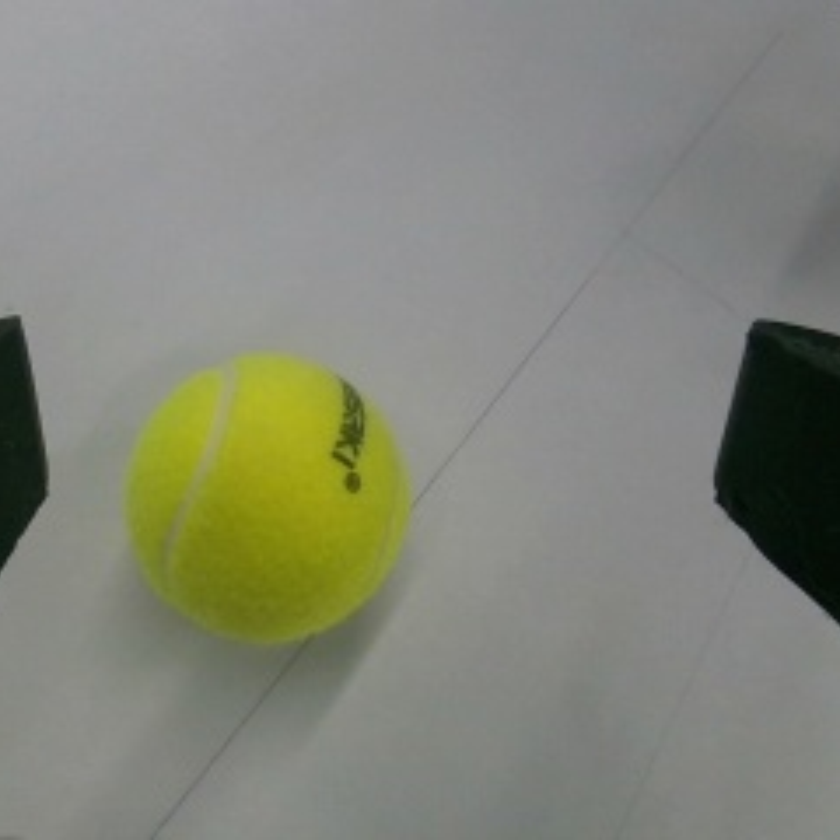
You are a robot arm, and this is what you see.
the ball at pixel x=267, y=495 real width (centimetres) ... 6
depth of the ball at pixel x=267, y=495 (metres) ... 0.15
